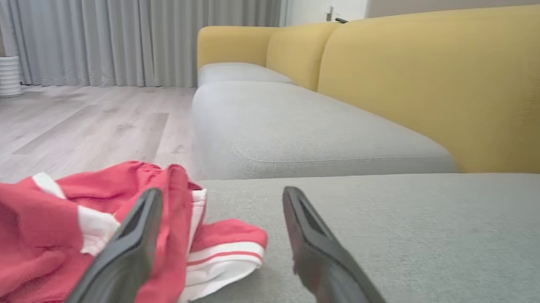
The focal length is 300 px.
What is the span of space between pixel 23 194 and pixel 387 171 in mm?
700

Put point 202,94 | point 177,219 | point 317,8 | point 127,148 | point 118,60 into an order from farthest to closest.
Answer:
1. point 118,60
2. point 317,8
3. point 127,148
4. point 202,94
5. point 177,219

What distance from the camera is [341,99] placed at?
1.46 meters

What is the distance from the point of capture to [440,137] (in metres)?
0.90

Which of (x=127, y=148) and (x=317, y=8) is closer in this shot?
(x=127, y=148)

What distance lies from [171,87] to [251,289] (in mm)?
3555

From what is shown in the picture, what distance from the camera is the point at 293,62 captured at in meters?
2.06

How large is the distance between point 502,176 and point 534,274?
32.8 cm

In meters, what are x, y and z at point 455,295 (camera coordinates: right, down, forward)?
(0.148, 0.117, 0.255)

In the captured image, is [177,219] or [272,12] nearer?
[177,219]

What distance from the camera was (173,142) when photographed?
1.65 m

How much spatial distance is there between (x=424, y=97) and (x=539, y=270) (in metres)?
0.75

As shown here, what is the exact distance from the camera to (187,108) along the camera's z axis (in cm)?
247.3

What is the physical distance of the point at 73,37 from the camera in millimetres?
3083

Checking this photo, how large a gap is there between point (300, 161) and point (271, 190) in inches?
10.30

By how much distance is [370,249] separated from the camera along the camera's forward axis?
29.8 cm

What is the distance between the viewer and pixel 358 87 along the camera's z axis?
1.32 metres

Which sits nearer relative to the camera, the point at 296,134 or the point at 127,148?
the point at 296,134

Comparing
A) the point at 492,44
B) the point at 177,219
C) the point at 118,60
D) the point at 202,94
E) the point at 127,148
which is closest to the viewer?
the point at 177,219

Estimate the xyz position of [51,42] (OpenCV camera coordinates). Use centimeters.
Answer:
(-238.1, -121.3, 303.3)

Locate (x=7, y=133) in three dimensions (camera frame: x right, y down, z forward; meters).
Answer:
(-1.563, -0.118, 1.574)

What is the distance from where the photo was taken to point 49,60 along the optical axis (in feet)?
10.08

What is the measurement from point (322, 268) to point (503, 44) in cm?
88.7
